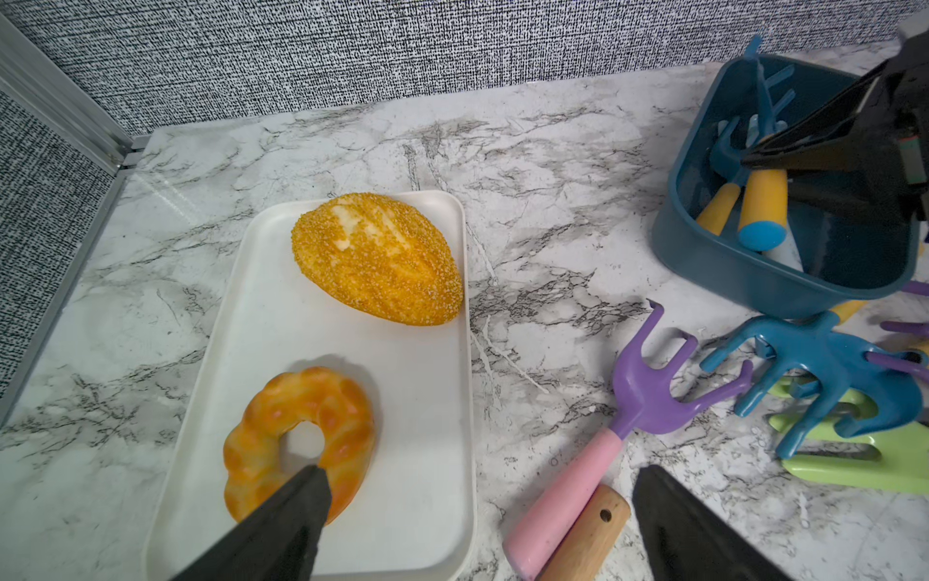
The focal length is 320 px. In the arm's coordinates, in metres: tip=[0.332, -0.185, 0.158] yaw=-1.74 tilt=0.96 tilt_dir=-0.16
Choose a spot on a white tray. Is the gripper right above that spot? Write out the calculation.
White tray: at (427, 477)
Spot straight below the gripper: (479, 479)
Gap right in the picture ≈ -0.037 m
Gap up in the picture ≈ 0.001 m
Picture right, in the arm's axes = (cos(yaw), sin(yaw)) = (cos(-1.74), sin(-1.74)) = (-0.168, -0.986)
Picture up, in the arm's axes = (-sin(yaw), cos(yaw)) = (0.986, -0.168)
Move = gap right × picture right + gap up × picture up = -0.037 × (-0.168, -0.986) + 0.001 × (0.986, -0.168) = (0.007, 0.036) m
New position = tip + move = (0.332, -0.185) + (0.007, 0.036) = (0.339, -0.149) m
Length of the move = √(0.007² + 0.036²) = 0.037 m
Lined up (within 0.02 m)? 0.037 ≥ 0.02, so no
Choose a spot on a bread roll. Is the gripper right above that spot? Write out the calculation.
Bread roll: at (378, 258)
Spot straight below the gripper: (479, 479)
Gap right in the picture ≈ -0.074 m
Gap up in the picture ≈ 0.138 m
Picture right, in the arm's axes = (cos(yaw), sin(yaw)) = (cos(-1.74), sin(-1.74)) = (-0.168, -0.986)
Picture up, in the arm's axes = (-sin(yaw), cos(yaw)) = (0.986, -0.168)
Move = gap right × picture right + gap up × picture up = -0.074 × (-0.168, -0.986) + 0.138 × (0.986, -0.168) = (0.149, 0.050) m
New position = tip + move = (0.332, -0.185) + (0.149, 0.050) = (0.481, -0.135) m
Length of the move = √(0.149² + 0.050²) = 0.157 m
Lined up (within 0.02 m)? 0.157 ≥ 0.02, so no
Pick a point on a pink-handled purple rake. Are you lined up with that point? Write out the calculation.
Pink-handled purple rake: at (648, 387)
Spot straight below the gripper: (479, 479)
Gap right in the picture ≈ 0.121 m
Gap up in the picture ≈ 0.053 m
Picture right, in the arm's axes = (cos(yaw), sin(yaw)) = (cos(-1.74), sin(-1.74)) = (-0.168, -0.986)
Picture up, in the arm's axes = (-sin(yaw), cos(yaw)) = (0.986, -0.168)
Move = gap right × picture right + gap up × picture up = 0.121 × (-0.168, -0.986) + 0.053 × (0.986, -0.168) = (0.032, -0.128) m
New position = tip + move = (0.332, -0.185) + (0.032, -0.128) = (0.364, -0.313) m
Length of the move = √(0.032² + (-0.128)²) = 0.132 m
Lined up (within 0.02 m)? 0.132 ≥ 0.02, so no
